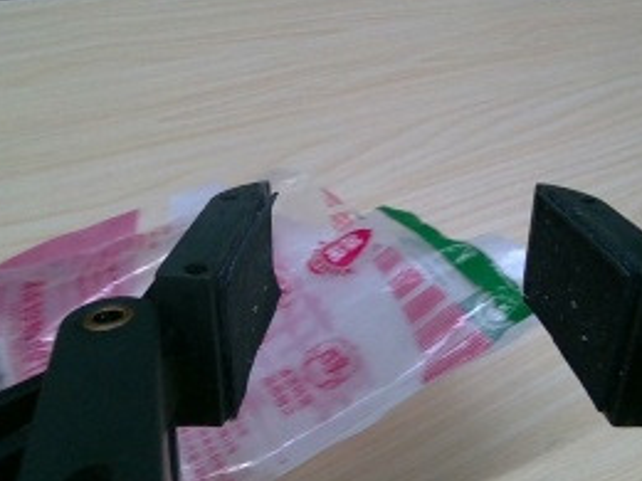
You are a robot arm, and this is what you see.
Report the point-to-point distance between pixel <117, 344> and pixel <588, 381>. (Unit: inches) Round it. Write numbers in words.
three inches
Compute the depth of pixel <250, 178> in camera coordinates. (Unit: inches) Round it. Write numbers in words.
eleven inches
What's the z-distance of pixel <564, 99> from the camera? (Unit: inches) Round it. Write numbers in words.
thirteen inches
